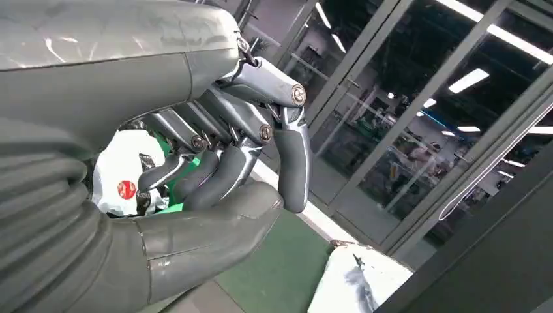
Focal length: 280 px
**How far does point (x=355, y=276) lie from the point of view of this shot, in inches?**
18.0 in

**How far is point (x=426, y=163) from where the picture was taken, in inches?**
96.2 in

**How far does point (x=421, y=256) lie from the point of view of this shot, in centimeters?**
253.6 cm

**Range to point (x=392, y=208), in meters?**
2.571 m

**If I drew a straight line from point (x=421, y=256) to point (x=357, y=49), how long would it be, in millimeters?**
1973 mm

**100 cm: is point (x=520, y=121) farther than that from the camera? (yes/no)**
Yes

